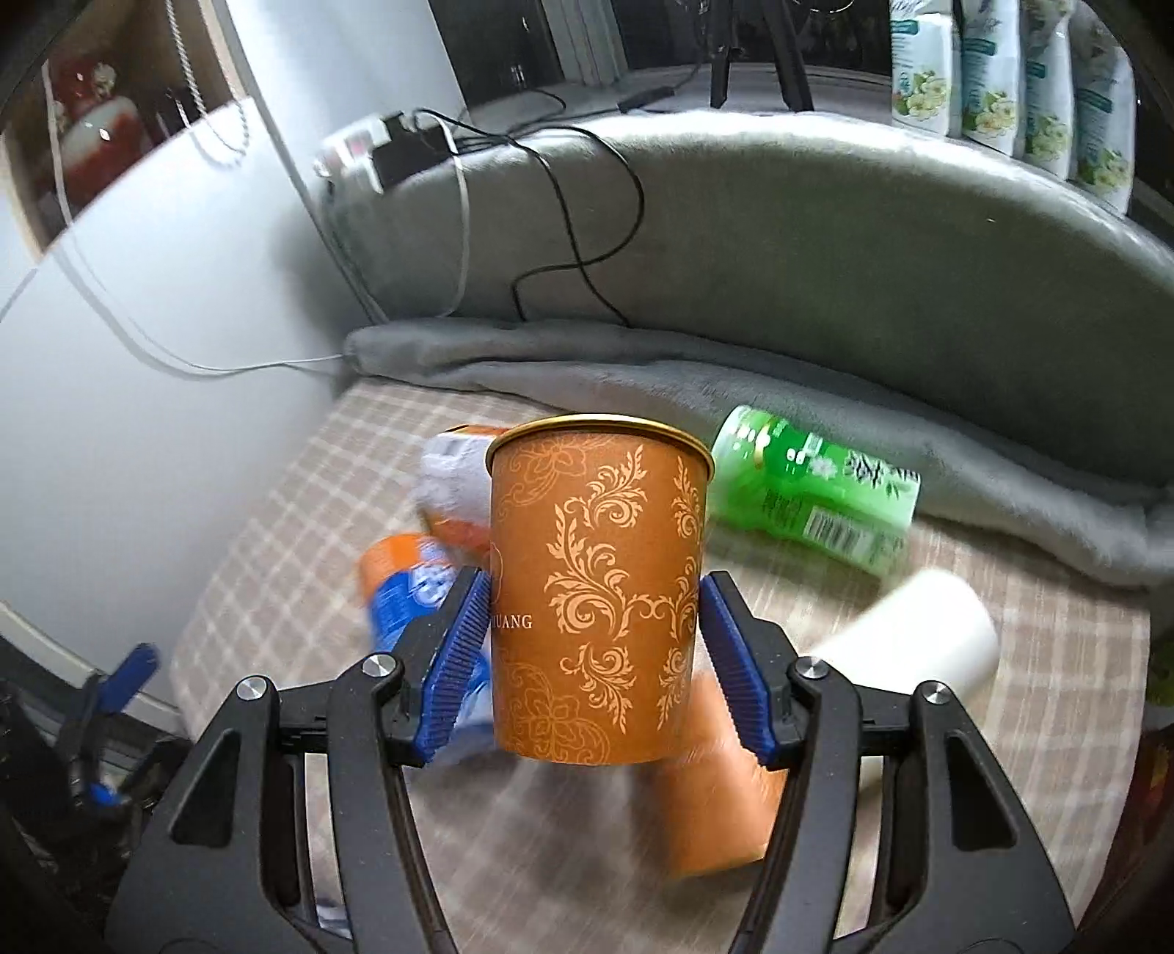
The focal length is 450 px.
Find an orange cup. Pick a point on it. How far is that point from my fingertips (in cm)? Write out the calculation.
Where the fingertips would meet: pixel (593, 589), depth ≈ 12.9 cm
Orange cup: pixel (596, 518), depth ≈ 10.3 cm
Forward = object depth - fingertip depth = 10.3 - 12.9 = -2.6 cm
Right of the fingertips ≈ 0.1 cm
Down from the fingertips ≈ -2.4 cm
Distance = √(forward² + right² + down²) = √((-2.6)² + 0.1² + (-2.4)²) = 3.5 cm
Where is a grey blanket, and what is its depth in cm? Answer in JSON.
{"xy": [585, 379], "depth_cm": 33.3}
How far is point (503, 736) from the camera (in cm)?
10.1
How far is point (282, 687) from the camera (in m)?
0.259
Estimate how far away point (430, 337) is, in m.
0.410
